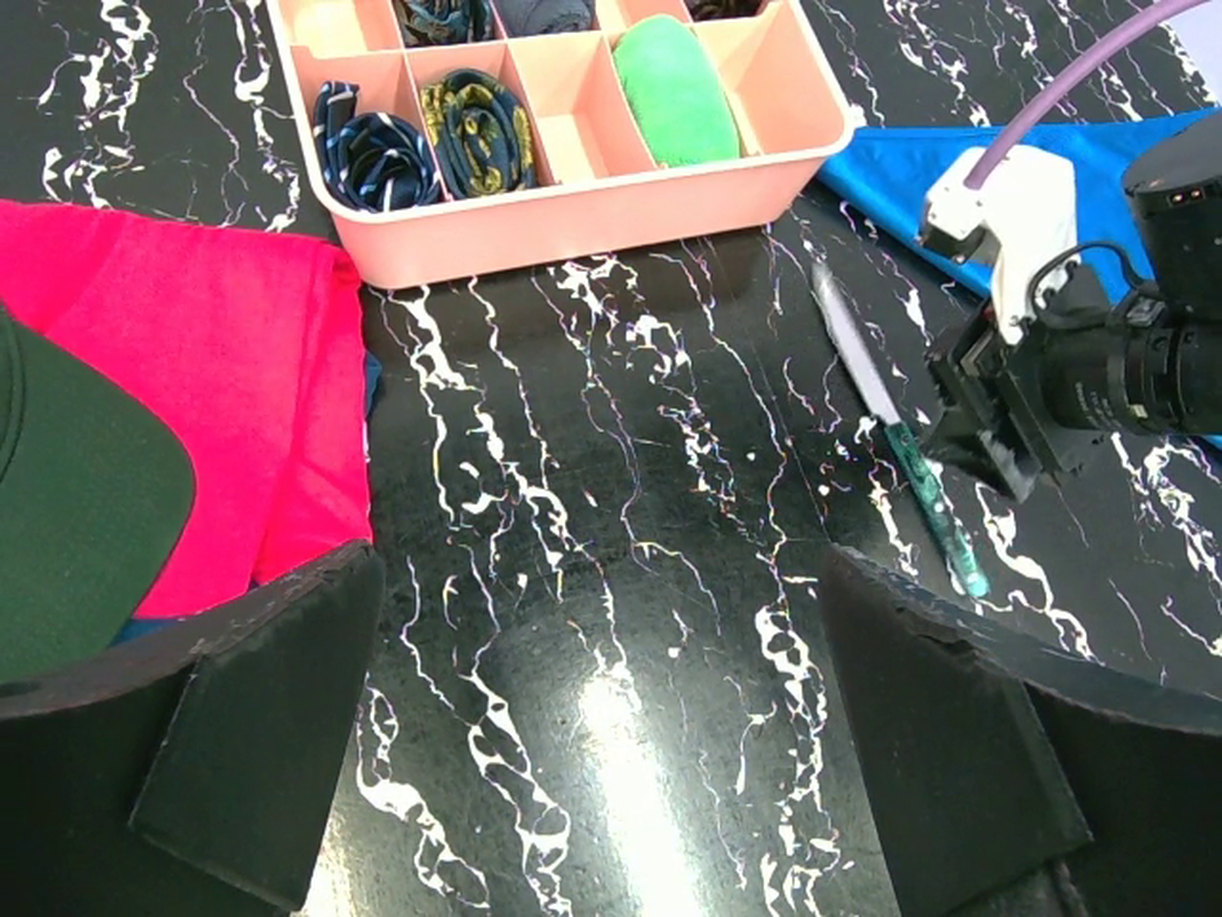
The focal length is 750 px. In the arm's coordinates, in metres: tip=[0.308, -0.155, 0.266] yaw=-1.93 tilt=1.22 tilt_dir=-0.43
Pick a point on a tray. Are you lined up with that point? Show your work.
Tray: at (604, 199)
Where the gripper would land if lowered straight down: (512, 667)
Offset right in the picture ~ 0.031 m
Offset up in the picture ~ 0.239 m
Picture right, in the arm's axes = (cos(yaw), sin(yaw)) = (cos(-1.93), sin(-1.93)) = (-0.352, -0.936)
Picture up, in the arm's axes = (-sin(yaw), cos(yaw)) = (0.936, -0.352)
Move = offset right * picture right + offset up * picture up = 0.031 * (-0.352, -0.936) + 0.239 * (0.936, -0.352) = (0.213, -0.113) m
Target = tip + move = (0.308, -0.155) + (0.213, -0.113) = (0.521, -0.268) m
Length of the move = sqrt(0.213**2 + (-0.113)**2) = 0.241 m
Lined up (within 0.02 m)? 0.241 >= 0.02, so no
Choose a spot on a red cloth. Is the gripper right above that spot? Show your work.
Red cloth: at (226, 329)
Where the gripper would land if lowered straight down: (512, 667)
Offset right in the picture ~ -0.156 m
Offset up in the picture ~ 0.157 m
Picture right, in the arm's axes = (cos(yaw), sin(yaw)) = (cos(-1.93), sin(-1.93)) = (-0.352, -0.936)
Picture up, in the arm's axes = (-sin(yaw), cos(yaw)) = (0.936, -0.352)
Move = offset right * picture right + offset up * picture up = -0.156 * (-0.352, -0.936) + 0.157 * (0.936, -0.352) = (0.202, 0.091) m
Target = tip + move = (0.308, -0.155) + (0.202, 0.091) = (0.510, -0.064) m
Length of the move = sqrt(0.202**2 + 0.091**2) = 0.222 m
Lined up (within 0.02 m)? 0.222 >= 0.02, so no
